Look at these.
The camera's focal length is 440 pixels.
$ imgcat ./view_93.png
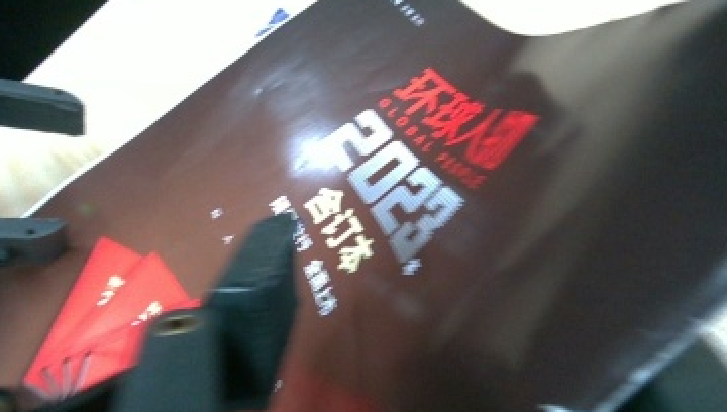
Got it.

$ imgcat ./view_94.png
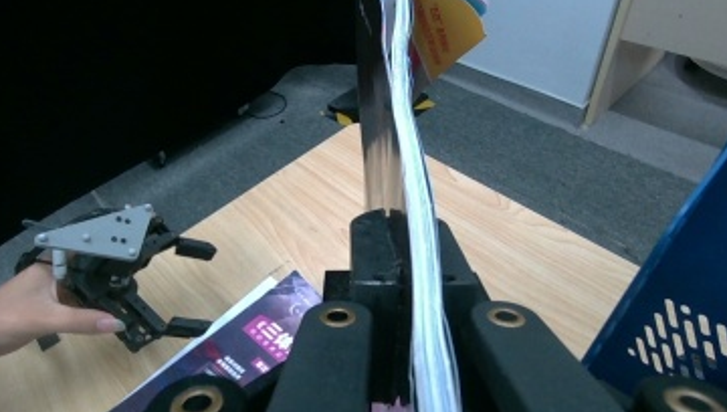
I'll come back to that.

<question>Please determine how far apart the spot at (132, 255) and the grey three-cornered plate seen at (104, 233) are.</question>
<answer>3.0 cm</answer>
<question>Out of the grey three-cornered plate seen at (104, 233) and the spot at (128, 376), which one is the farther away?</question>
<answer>the spot at (128, 376)</answer>
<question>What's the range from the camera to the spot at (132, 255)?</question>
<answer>35.6 cm</answer>
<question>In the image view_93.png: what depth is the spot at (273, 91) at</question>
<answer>19.6 cm</answer>
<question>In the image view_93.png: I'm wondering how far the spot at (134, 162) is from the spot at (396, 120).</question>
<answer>12.2 cm</answer>
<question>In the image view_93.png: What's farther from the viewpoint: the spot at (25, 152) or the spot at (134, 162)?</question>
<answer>the spot at (25, 152)</answer>
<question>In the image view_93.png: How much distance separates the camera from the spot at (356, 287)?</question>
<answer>14.5 cm</answer>
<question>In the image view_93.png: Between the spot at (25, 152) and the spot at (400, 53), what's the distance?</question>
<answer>25.6 cm</answer>
